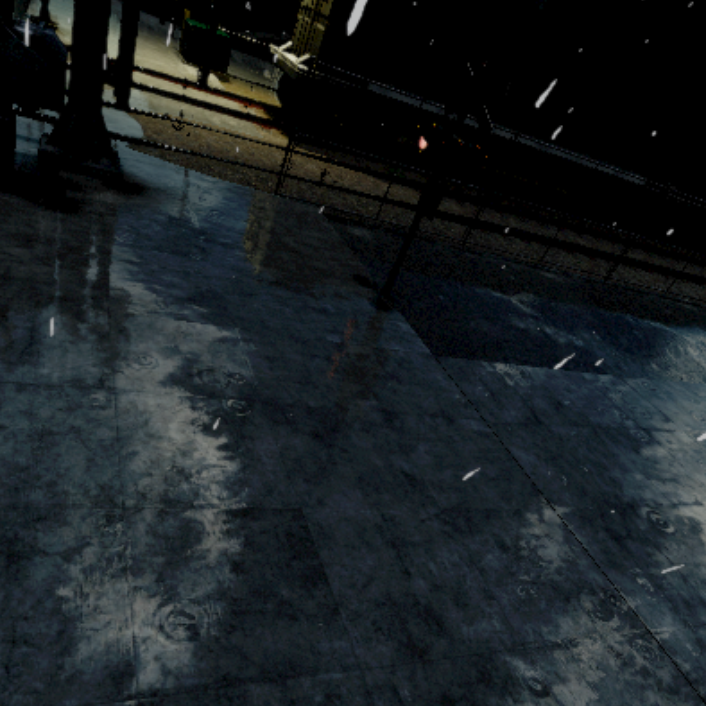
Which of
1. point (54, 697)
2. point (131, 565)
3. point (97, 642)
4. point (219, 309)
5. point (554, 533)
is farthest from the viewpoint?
point (219, 309)

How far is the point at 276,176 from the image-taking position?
11132 mm

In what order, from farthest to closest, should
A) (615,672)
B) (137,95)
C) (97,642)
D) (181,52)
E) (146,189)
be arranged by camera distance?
1. (181,52)
2. (137,95)
3. (146,189)
4. (615,672)
5. (97,642)

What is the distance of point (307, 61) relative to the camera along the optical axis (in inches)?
585

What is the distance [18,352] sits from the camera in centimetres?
437

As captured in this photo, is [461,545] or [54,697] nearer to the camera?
[54,697]

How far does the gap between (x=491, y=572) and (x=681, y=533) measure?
2588 mm

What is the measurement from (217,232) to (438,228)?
5.77 meters

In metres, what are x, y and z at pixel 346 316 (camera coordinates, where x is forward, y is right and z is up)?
(7.19, -0.11, 0.41)

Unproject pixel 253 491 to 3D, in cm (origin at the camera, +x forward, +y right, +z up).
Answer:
(400, -73, -101)

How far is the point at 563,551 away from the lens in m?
4.74

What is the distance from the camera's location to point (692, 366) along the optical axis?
12.1 m

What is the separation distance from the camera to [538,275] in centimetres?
1282

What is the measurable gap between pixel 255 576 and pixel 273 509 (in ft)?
2.01

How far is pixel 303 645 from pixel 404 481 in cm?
192

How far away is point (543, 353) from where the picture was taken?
967cm

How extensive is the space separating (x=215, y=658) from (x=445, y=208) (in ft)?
41.9

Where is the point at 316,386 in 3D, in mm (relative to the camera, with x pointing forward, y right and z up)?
(5547, -372, -340)

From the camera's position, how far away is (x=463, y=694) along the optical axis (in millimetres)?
3197

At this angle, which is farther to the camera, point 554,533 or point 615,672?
point 554,533

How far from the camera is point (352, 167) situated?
45.9ft

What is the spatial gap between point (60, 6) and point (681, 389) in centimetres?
2179

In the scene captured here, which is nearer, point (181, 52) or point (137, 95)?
point (137, 95)
